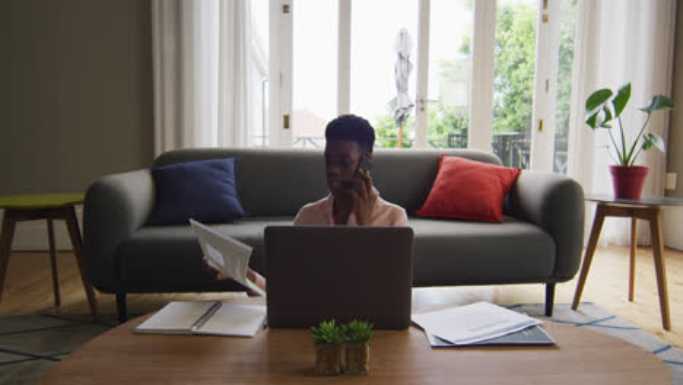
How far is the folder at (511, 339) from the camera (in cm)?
87.0
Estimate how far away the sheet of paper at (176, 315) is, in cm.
96.9
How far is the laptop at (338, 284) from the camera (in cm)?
83.4
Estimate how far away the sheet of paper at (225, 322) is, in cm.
95.8
